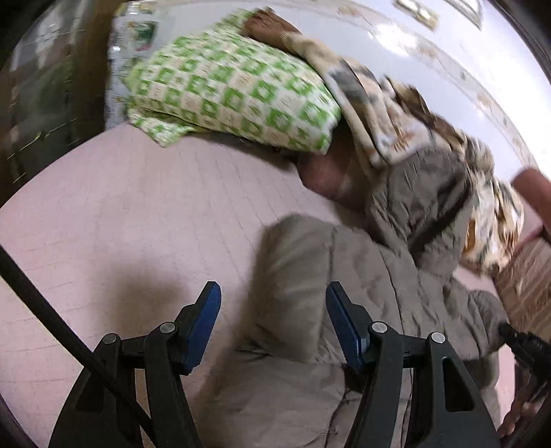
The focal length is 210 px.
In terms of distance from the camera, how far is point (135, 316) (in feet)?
0.533

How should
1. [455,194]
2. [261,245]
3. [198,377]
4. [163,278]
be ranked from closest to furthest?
[198,377], [163,278], [261,245], [455,194]

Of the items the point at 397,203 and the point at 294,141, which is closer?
the point at 397,203

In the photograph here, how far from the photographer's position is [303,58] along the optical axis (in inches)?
13.09

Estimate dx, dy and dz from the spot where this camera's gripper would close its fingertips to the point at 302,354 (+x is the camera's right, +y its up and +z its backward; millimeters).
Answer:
(22, -64, -17)

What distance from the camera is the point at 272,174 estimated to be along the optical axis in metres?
0.432

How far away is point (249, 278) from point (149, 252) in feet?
0.408

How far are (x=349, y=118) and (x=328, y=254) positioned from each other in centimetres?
28.2

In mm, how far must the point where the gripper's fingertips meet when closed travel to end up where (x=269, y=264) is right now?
97

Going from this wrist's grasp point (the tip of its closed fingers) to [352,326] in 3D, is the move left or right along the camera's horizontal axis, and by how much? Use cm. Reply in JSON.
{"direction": "right", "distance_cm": 3.1}

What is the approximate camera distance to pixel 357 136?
36.1 cm

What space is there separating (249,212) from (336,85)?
0.942ft

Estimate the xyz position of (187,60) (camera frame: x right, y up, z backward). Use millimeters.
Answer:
(-183, 358, -312)

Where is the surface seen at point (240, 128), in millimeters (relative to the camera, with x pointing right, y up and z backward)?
(-66, 196, -376)

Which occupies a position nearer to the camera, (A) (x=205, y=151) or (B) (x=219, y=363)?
(B) (x=219, y=363)

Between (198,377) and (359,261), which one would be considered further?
(359,261)

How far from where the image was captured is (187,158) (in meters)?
0.372

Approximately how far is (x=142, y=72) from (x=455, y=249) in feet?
2.597

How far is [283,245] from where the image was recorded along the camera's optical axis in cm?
23.0

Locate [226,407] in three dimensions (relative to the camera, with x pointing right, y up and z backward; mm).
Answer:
(-35, -130, -113)

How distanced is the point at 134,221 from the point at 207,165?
0.184m

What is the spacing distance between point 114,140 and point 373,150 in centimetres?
56.1

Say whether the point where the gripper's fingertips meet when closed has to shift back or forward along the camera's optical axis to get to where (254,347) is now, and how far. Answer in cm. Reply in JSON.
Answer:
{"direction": "forward", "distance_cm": 3.2}

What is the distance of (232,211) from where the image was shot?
0.317m

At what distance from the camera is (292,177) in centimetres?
46.3

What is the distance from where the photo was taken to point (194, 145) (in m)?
0.405

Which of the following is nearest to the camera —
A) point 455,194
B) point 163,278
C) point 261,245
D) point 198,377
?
point 198,377
